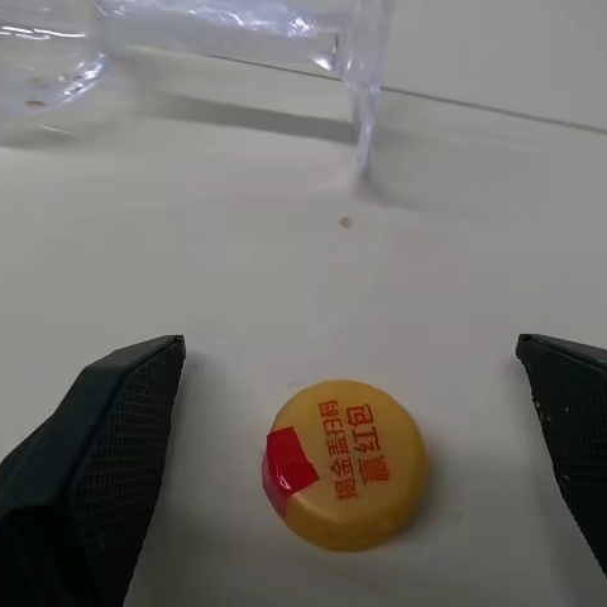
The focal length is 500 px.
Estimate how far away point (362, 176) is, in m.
0.161
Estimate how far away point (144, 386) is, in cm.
7.9
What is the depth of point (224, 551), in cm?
8.9
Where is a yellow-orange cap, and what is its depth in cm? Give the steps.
Pixel: (345, 467)
Opposite edges: (330, 548), (360, 384)
Apparent span = √((360 - 330)² + (548 - 384)²) = 167 px
Physical span ≈ 3.0 cm
Depth = focal length · physical span / apparent span = 500 · 3.0 / 167 = 9.0 cm
